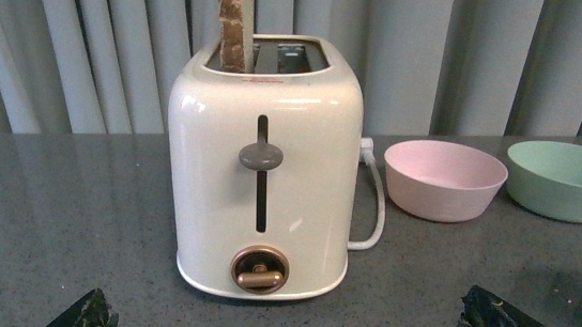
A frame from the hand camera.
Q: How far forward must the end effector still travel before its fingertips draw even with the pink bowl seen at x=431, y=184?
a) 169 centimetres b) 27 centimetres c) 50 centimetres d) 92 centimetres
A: b
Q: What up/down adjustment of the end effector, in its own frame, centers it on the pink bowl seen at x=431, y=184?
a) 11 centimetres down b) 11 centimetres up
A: a
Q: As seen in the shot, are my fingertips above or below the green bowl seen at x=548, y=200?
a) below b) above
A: a
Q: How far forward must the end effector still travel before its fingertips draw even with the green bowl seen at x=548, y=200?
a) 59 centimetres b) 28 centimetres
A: b
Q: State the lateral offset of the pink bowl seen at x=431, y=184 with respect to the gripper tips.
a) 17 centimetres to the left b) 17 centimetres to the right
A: b
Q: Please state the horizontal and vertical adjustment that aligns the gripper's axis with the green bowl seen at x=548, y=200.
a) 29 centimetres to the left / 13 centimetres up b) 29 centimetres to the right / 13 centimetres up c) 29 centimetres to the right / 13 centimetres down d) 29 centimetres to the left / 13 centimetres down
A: c
